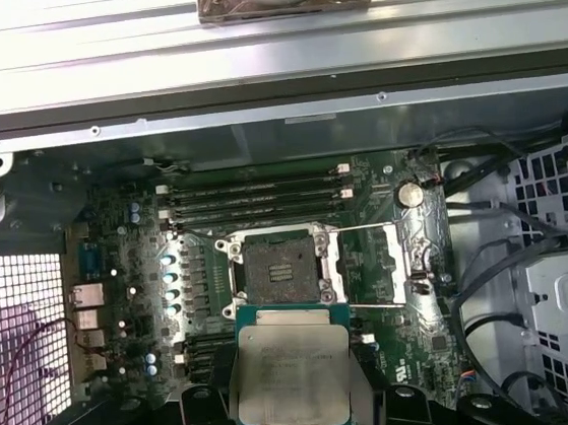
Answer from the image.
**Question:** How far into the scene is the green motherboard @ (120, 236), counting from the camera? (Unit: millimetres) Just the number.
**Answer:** 333

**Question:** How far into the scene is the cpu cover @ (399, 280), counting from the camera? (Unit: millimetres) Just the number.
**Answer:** 335

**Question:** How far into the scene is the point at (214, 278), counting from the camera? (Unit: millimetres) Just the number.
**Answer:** 331

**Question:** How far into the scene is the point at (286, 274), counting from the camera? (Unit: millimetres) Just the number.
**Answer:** 330

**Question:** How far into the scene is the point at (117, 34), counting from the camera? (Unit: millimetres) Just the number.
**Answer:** 371

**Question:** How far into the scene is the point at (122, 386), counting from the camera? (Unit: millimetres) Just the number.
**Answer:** 324

